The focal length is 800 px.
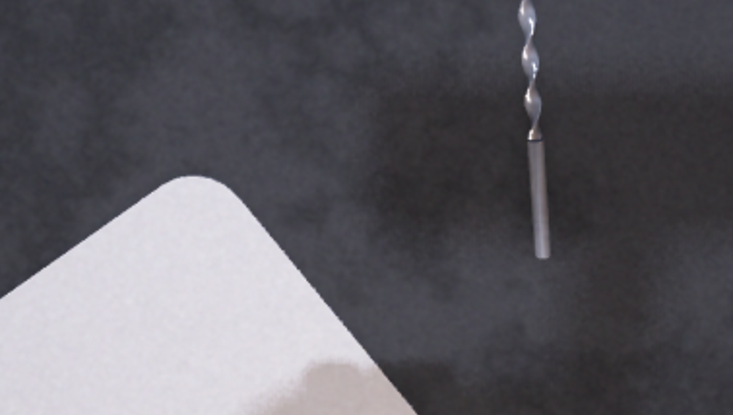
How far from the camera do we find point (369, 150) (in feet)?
0.517

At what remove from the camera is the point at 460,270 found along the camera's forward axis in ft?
0.547

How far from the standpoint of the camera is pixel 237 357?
6.92 inches

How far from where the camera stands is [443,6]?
0.479 ft

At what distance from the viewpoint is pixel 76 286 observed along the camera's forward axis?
6.71 inches

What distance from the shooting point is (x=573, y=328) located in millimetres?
171

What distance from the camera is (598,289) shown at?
6.59 inches

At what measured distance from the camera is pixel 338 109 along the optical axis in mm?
154
